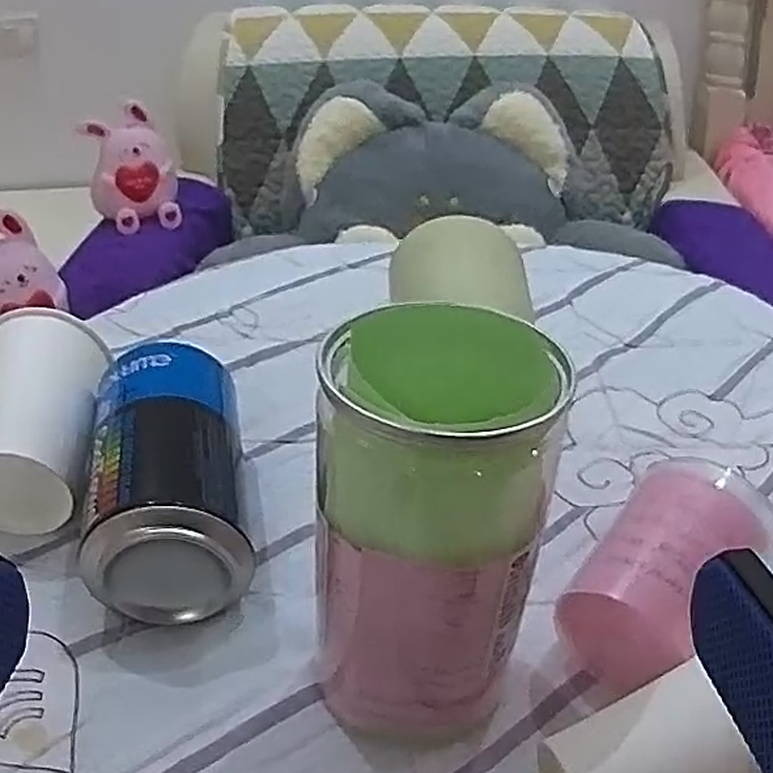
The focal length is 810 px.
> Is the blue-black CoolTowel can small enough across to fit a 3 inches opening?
yes
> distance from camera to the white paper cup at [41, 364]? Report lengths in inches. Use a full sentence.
The distance from the camera to the white paper cup at [41, 364] comes out to 13.3 inches.
